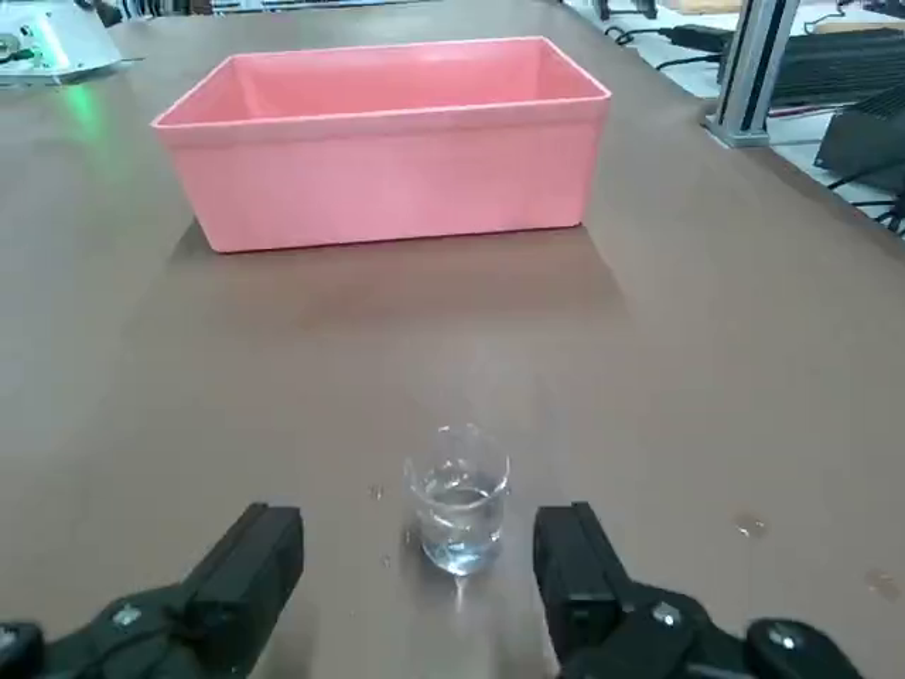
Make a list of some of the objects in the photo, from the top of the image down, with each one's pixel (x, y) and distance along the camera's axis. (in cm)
- metal post: [760, 41], 54.2 cm
- pink plastic bin: [434, 139], 38.3 cm
- clear glass cup: [457, 487], 25.2 cm

